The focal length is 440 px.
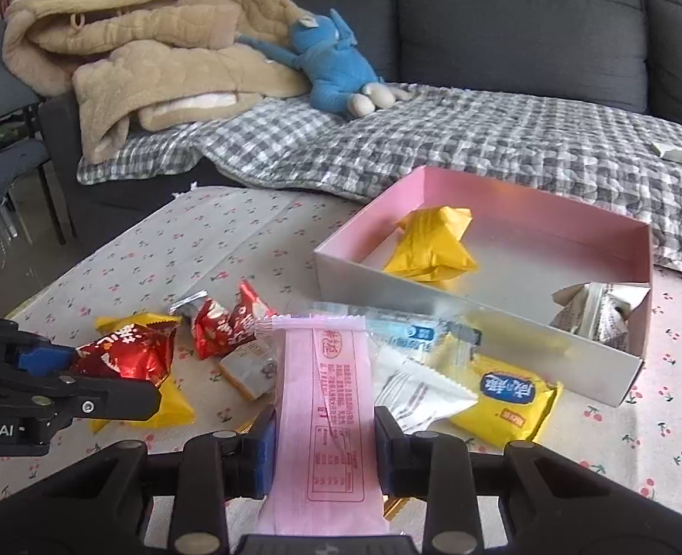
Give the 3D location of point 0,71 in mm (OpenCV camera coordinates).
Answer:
(-790, -513, 707)

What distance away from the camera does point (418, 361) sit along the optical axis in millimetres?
241

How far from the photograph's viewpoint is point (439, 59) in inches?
33.89

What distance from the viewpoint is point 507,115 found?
0.661 m

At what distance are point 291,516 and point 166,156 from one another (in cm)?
73.5

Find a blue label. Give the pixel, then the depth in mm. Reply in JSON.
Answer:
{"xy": [507, 395], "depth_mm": 232}

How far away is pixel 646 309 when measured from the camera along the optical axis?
249 mm

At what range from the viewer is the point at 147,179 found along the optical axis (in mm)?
756

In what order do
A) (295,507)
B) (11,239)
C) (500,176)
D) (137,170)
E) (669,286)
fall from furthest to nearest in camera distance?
(11,239) → (137,170) → (500,176) → (669,286) → (295,507)

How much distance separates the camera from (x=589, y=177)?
1.349 ft

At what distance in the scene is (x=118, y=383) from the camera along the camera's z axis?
14.6 centimetres

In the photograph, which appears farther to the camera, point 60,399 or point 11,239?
point 11,239

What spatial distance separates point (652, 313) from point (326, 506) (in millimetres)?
347

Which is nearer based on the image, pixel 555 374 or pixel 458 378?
pixel 458 378

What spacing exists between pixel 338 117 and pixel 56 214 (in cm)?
114.0

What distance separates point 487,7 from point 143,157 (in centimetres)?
78.0

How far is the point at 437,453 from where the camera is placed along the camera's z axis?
0.280ft

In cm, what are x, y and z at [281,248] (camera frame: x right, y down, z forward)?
(-6.3, -3.1, 46.1)
